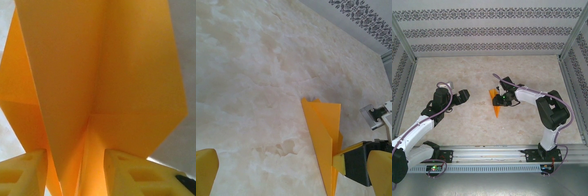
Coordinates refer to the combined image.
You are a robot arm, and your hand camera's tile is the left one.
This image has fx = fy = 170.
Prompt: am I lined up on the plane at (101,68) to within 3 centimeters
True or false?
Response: false

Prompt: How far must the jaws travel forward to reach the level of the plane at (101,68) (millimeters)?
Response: 18 millimeters from the fingertips.

